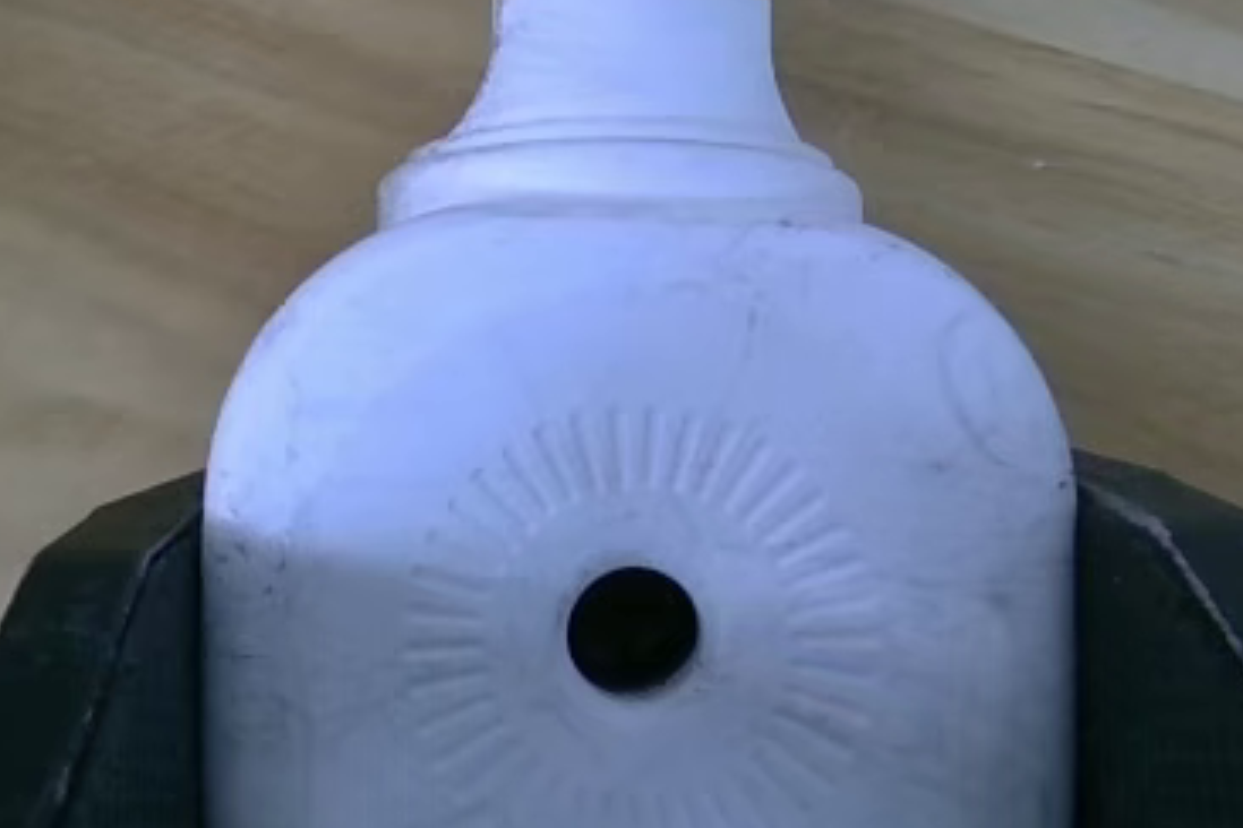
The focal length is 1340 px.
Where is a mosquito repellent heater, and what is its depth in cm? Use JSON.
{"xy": [643, 666], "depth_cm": 8.6}
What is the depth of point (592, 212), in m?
0.085
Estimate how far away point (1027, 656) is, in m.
0.083
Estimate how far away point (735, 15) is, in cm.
9.3
